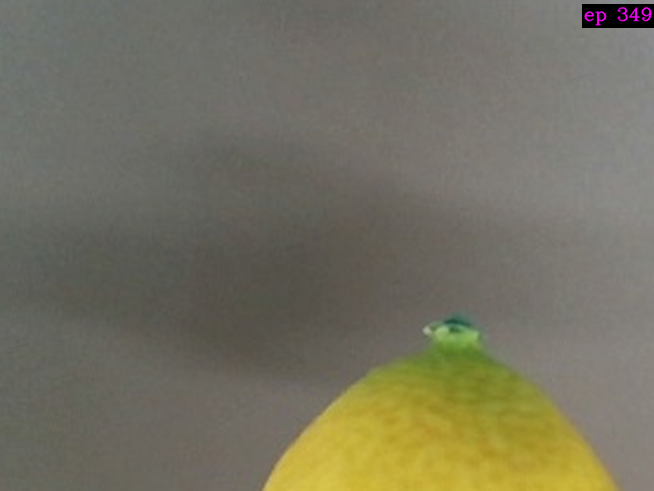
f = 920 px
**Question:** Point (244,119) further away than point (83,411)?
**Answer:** no

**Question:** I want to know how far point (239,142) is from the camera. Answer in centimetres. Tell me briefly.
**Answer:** Looks like 31.2 cm.

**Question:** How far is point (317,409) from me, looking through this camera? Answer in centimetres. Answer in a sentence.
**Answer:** The depth is 34.0 cm.

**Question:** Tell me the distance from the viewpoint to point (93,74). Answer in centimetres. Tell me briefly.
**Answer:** Looks like 31.5 cm.

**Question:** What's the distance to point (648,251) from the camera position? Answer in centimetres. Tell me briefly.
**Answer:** Depth: 29.3 cm.

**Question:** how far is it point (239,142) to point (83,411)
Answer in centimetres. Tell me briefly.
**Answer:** About 12.5 cm, straight-line.

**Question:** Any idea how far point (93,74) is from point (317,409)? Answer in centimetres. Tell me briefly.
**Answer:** Close to 13.6 cm.

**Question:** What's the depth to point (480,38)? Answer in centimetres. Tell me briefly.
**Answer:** Roughly 28.3 cm from the viewpoint.

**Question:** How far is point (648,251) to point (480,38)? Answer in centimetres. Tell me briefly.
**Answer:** Approximately 8.8 cm.

